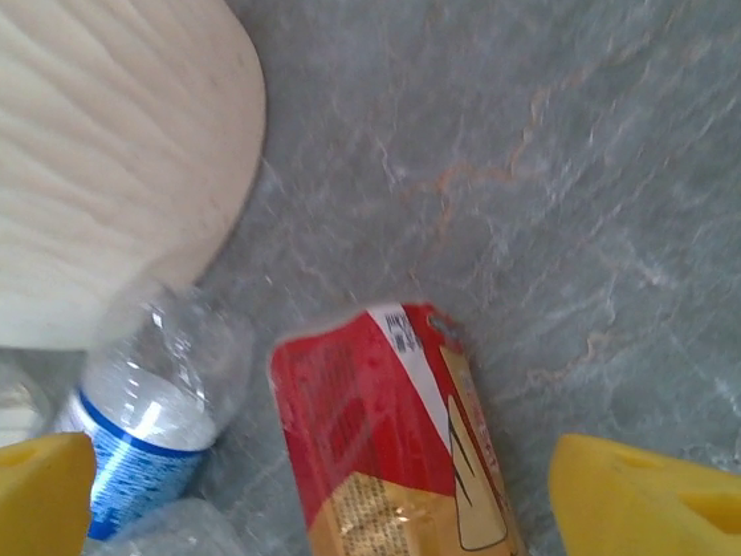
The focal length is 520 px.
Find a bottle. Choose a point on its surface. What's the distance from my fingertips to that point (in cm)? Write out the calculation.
Where the fingertips would meet: pixel (324, 458), depth ≈ 9.3 cm
Bottle: pixel (165, 380), depth ≈ 18.2 cm
Ahead = object depth - fingertip depth = 18.2 - 9.3 = 8.9 cm
Right of the fingertips ≈ -5.6 cm
Down from the fingertips ≈ 0.6 cm
Total distance = √(ahead² + right² + down²) = √(8.9² + (-5.6)² + 0.6²) = 10.5 cm
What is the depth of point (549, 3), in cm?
21.2
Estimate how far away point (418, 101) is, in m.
0.23
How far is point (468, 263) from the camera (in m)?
0.20
